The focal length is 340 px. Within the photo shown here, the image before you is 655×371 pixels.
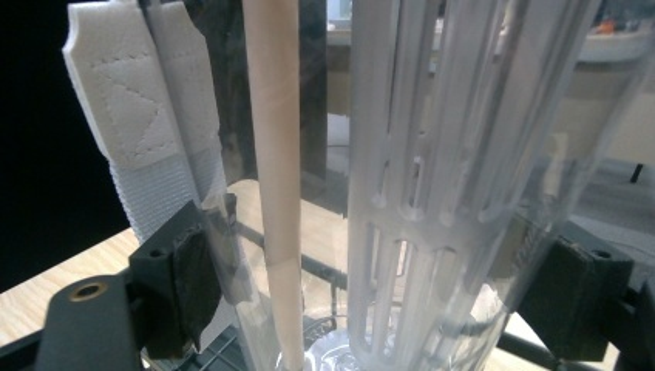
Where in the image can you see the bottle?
(433, 192)

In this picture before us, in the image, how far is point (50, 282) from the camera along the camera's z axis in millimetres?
330

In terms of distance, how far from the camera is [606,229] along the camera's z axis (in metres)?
1.39

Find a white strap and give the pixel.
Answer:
[147,116]

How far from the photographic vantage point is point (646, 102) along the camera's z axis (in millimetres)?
1082

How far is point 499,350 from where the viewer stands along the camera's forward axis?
24.6cm

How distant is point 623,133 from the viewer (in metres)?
1.16

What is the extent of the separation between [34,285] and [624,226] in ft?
6.18

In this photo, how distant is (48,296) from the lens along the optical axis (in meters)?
0.32

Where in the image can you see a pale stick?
(277, 178)

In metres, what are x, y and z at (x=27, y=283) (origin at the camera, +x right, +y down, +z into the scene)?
(-0.297, 0.097, 0.330)

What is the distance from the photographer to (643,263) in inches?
48.30

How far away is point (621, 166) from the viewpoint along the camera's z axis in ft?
6.02

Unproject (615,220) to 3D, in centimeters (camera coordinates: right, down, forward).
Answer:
(124.7, 15.1, 144.0)
